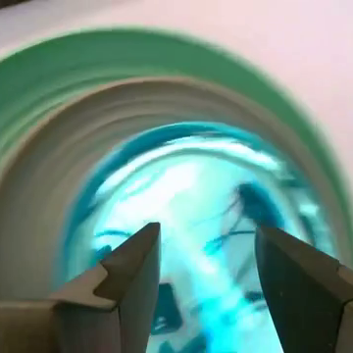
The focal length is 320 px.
How far ahead, along the approach direction, is the cyan plates at (194,196) from the gripper fingers, in cm? No need to be exact.
Answer:
6 cm
